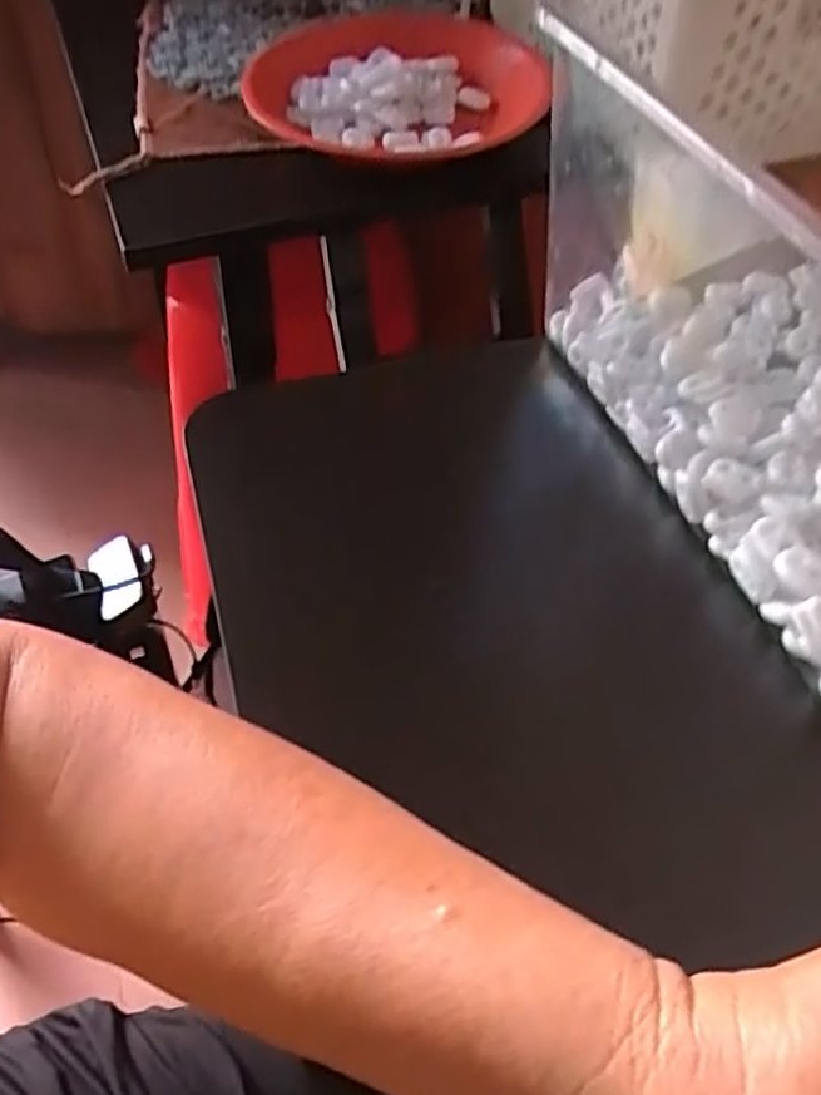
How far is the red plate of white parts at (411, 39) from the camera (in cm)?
59.3
